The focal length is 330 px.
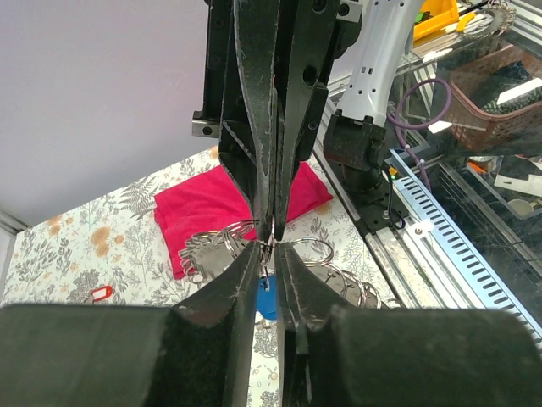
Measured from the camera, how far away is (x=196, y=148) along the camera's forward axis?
2.662 ft

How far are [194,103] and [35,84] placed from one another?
29.4cm

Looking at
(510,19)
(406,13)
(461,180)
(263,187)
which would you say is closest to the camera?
(263,187)

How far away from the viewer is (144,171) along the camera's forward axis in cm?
81.6

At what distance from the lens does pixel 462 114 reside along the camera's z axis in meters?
0.662

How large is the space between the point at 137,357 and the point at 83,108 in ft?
2.508

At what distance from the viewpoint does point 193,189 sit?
0.663m

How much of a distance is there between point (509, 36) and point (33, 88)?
3.290 feet

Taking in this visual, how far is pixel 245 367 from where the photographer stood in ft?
0.291

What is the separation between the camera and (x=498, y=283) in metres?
0.437

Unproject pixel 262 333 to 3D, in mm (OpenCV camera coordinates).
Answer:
(-16, 185, 485)

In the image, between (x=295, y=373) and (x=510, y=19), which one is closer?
(x=295, y=373)

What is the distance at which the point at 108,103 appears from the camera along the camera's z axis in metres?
0.670

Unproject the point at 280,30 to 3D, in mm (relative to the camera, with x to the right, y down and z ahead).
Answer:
(4, -82, 151)

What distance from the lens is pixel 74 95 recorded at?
640 mm

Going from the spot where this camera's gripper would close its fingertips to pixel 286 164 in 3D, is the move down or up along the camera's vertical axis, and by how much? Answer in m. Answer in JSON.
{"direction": "up", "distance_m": 0.038}

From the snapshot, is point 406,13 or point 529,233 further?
point 529,233

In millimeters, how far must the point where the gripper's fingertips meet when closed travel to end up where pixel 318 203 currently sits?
439

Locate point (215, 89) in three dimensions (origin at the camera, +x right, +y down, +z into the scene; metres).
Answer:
(-0.035, -0.072, 0.200)

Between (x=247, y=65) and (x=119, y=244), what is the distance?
616 millimetres

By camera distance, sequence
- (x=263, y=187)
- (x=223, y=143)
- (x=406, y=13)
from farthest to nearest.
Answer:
(x=406, y=13) > (x=223, y=143) > (x=263, y=187)

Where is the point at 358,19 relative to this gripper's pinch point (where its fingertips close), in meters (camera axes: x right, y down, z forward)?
(0.051, -0.121, 0.029)

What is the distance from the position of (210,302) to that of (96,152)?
780mm

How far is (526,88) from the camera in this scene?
66.4 centimetres

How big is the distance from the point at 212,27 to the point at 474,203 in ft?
1.638

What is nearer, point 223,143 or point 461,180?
point 223,143

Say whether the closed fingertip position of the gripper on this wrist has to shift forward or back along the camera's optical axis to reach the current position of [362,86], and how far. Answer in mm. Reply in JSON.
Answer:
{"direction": "forward", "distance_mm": 304}
